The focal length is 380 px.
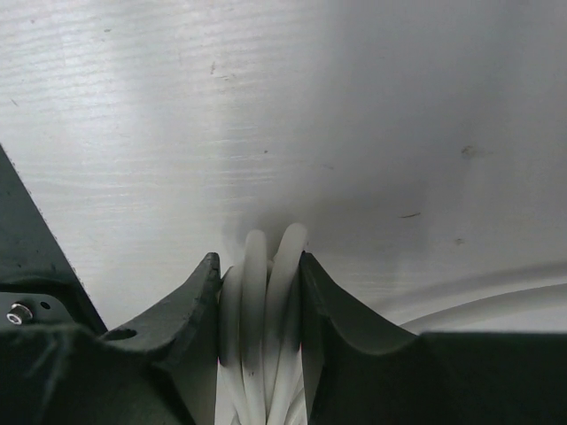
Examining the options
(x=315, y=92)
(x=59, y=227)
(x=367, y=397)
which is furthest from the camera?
(x=59, y=227)

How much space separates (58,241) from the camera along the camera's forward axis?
18.5 centimetres

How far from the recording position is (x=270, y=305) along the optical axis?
0.134 m

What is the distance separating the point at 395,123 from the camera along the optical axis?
0.124m

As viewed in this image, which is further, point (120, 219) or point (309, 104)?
point (120, 219)

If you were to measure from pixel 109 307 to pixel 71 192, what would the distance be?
7.5 cm

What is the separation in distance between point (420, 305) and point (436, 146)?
2.84 inches

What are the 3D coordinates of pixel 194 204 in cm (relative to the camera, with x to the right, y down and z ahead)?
(-3.7, -0.3, 15.7)

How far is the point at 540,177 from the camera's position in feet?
0.409

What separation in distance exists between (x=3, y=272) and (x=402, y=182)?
0.222m

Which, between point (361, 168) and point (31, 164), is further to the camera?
point (31, 164)

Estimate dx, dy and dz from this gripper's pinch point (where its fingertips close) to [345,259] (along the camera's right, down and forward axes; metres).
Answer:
(0.033, 0.000, 0.009)

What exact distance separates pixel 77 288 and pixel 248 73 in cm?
16.2

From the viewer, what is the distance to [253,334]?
130 millimetres

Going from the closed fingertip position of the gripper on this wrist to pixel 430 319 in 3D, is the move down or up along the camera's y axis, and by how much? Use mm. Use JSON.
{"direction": "down", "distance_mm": 27}

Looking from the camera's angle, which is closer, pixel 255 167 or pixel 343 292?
pixel 343 292

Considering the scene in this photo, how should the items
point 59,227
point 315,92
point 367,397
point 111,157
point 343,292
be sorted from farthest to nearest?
point 59,227
point 111,157
point 315,92
point 343,292
point 367,397

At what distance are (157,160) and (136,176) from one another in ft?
0.043

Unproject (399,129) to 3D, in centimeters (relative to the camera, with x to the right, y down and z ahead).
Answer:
(3.7, -2.7, 12.5)

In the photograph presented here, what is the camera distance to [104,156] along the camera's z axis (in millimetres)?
152

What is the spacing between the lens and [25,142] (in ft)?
0.512

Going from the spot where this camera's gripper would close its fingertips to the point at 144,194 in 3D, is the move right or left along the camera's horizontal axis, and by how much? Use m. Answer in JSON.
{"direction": "left", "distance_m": 0.050}

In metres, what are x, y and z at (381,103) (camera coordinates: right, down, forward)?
(0.030, -0.034, 0.121)

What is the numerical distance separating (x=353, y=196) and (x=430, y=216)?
28 mm

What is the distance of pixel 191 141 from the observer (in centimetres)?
14.1

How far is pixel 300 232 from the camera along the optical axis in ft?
0.473

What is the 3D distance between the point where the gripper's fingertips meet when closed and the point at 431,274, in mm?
67
